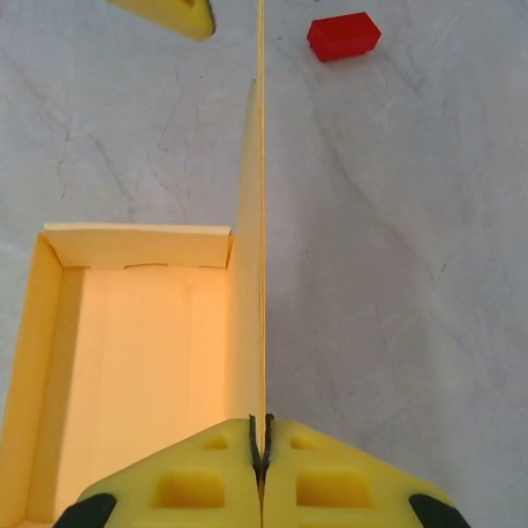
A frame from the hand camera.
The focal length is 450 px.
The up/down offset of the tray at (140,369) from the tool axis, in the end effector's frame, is 92 millimeters down.
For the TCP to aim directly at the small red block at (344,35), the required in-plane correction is 79 millimeters right and 90 millimeters up.
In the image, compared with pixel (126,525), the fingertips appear higher.
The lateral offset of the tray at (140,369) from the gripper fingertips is 69 millimeters left.
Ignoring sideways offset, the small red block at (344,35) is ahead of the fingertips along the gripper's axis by 407 millimeters.
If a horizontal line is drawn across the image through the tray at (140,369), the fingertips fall below it.
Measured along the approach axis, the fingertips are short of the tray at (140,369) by 145 millimeters.
